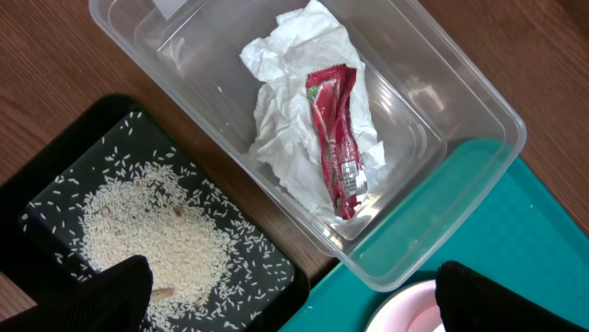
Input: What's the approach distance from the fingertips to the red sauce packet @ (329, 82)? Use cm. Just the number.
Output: 20.9
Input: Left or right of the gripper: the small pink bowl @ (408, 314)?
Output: right
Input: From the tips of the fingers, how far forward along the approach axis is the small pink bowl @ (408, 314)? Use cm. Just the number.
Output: 15.6
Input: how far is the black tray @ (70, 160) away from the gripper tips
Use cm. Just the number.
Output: 30.5
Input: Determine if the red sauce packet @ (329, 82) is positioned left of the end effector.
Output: Nope
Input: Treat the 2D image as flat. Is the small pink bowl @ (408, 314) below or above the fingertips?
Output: Below
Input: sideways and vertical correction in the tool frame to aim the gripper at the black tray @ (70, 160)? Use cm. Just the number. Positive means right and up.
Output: [-22.6, -5.2]
